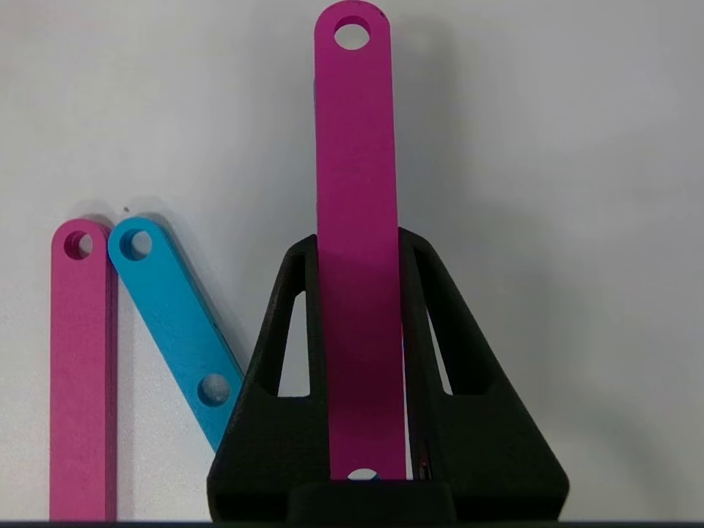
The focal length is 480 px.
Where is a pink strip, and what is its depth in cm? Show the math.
Position in the image: (357, 241)
Edges: (317, 242), (399, 238)
Span in the image = √((399 - 317)² + (242 - 238)²) = 82 px
Real span ≈ 2.1 cm
Depth = focal length × real span / span in the image = 480 × 2.1 / 82 = 12.3 cm
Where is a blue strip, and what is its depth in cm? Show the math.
Position in the image: (174, 314)
Edges: (156, 342), (212, 312)
Span in the image = √((212 - 156)² + (342 - 312)²) = 64 px
Real span ≈ 1.9 cm
Depth = focal length × real span / span in the image = 480 × 1.9 / 64 = 14.2 cm
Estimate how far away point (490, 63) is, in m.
0.15
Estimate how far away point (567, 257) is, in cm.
14.7
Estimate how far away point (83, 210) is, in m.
0.15
